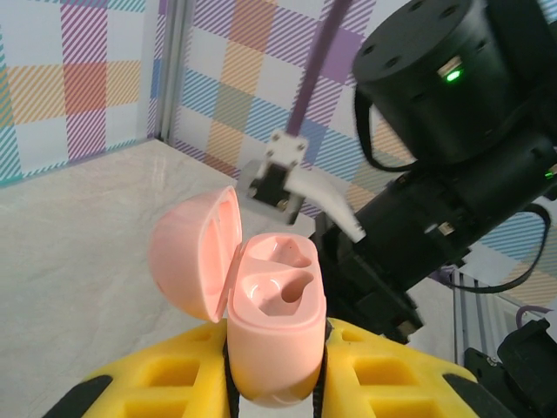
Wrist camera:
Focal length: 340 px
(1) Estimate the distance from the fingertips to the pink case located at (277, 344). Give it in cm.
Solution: 3.3
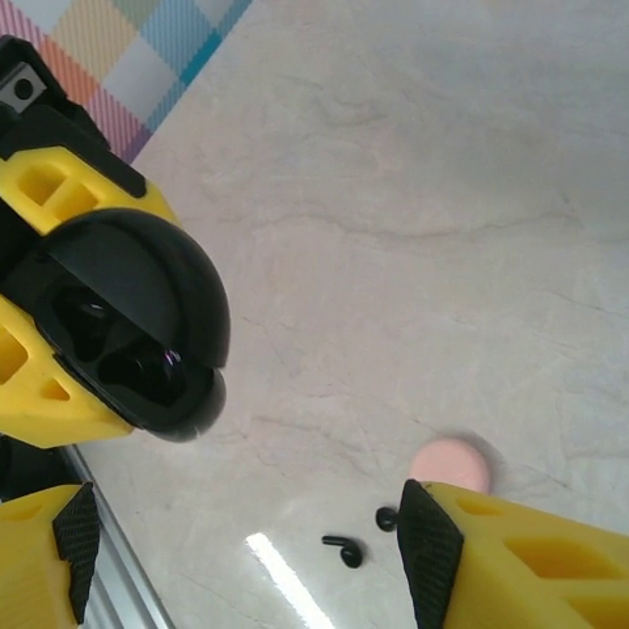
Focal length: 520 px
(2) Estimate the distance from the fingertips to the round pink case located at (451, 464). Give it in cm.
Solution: 27.9
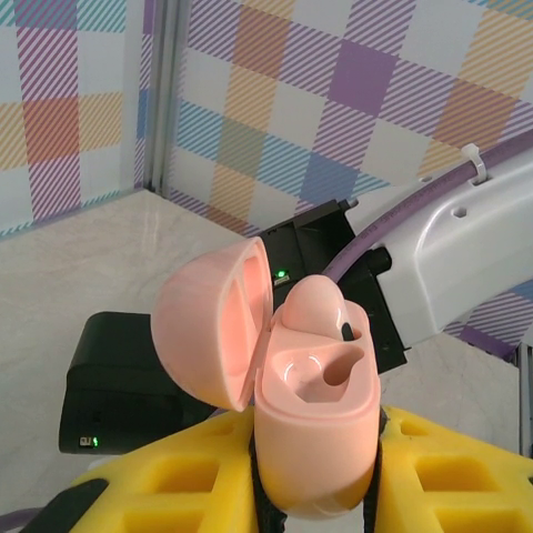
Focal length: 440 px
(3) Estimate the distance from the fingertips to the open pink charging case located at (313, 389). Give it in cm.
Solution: 2.1
